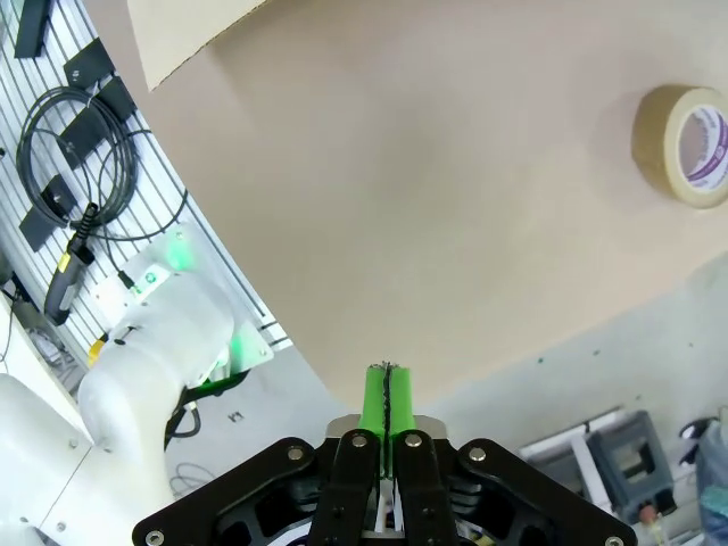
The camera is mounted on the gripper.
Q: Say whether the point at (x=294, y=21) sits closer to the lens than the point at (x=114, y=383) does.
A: yes
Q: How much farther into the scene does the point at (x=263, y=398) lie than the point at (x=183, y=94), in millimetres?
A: around 1262 mm
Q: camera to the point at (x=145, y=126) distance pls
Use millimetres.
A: around 471 mm
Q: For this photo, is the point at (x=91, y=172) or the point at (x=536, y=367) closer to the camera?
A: the point at (x=91, y=172)
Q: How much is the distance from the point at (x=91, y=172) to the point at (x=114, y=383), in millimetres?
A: around 338 mm
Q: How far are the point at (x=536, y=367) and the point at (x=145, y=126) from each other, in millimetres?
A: around 1433 mm
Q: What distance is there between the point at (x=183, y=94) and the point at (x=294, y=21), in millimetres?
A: around 118 mm
